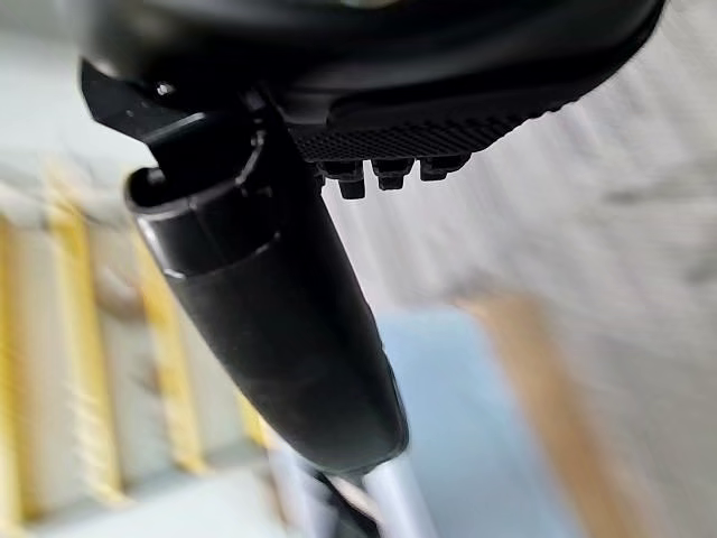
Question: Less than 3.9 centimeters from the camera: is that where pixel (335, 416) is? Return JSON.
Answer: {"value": false}

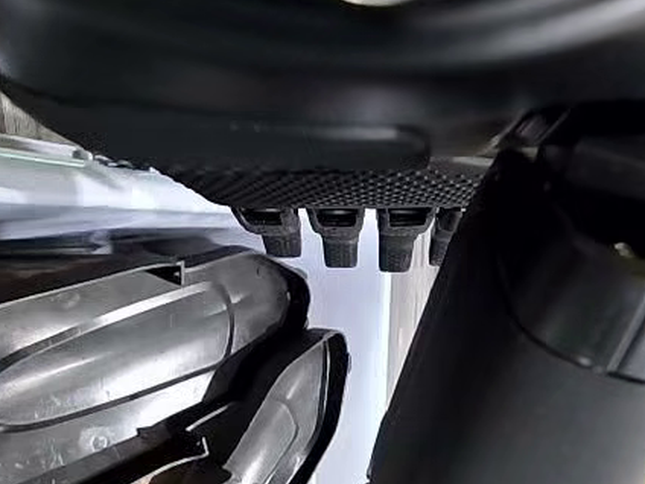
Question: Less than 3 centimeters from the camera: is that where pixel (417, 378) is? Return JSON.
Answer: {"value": false}

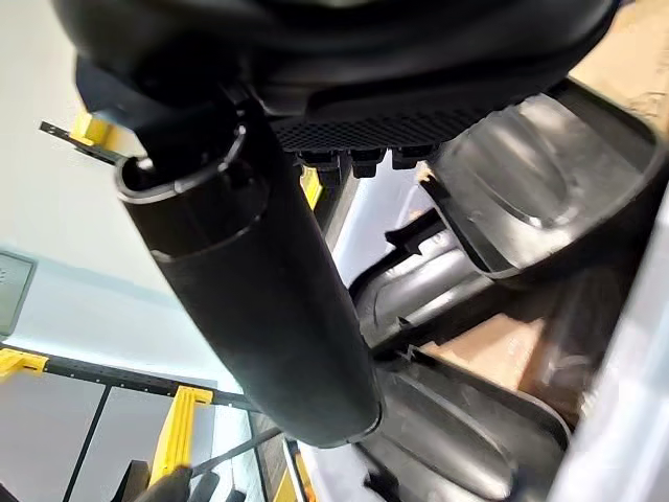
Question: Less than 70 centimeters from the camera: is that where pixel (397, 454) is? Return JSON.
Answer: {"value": true}

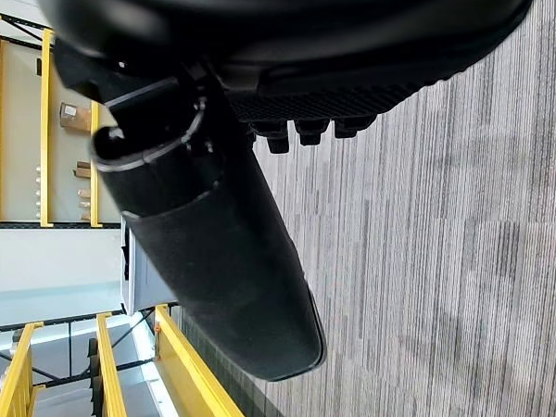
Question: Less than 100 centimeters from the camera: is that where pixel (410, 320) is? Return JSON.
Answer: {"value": true}

